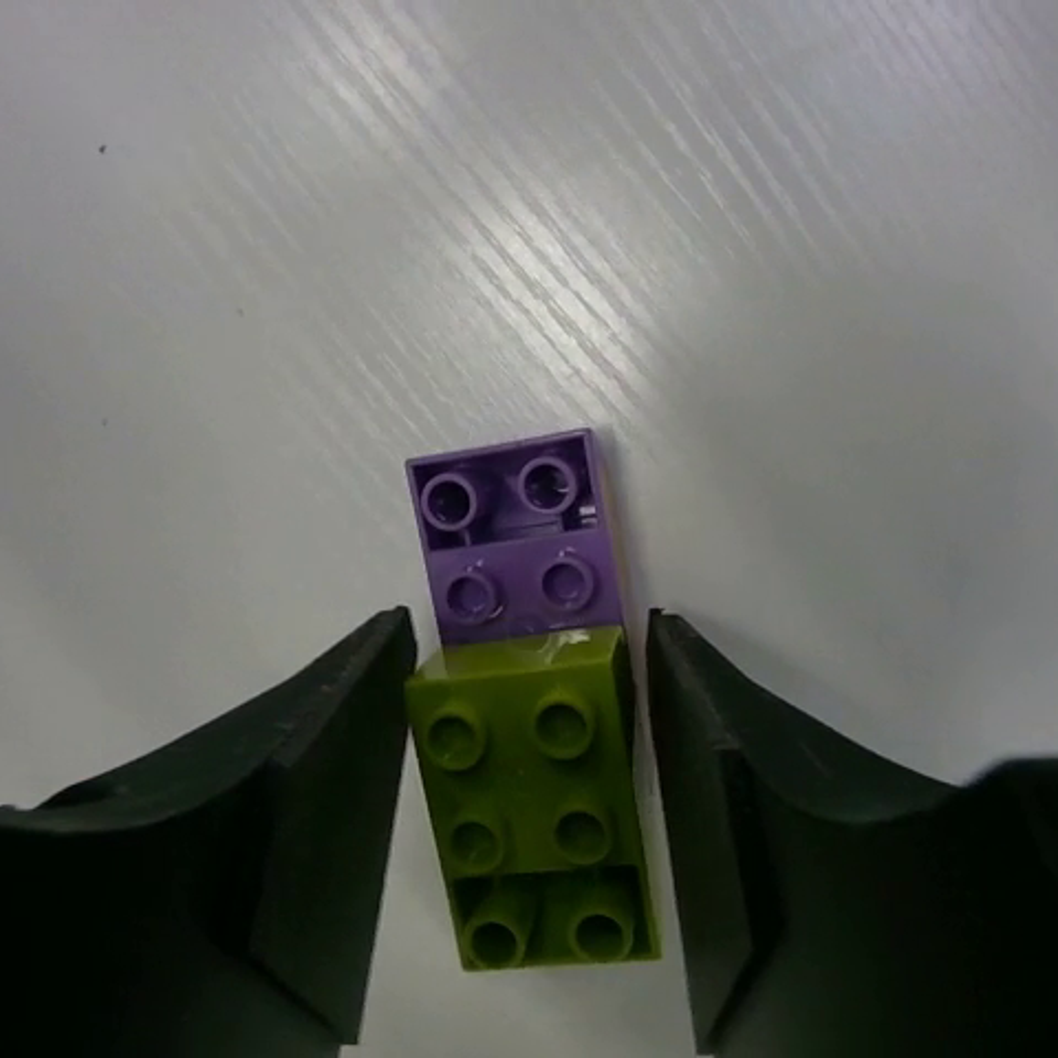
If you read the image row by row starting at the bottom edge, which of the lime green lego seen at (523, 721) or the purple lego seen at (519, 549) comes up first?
the lime green lego
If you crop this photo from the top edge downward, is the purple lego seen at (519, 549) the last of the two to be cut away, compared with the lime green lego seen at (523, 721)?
no
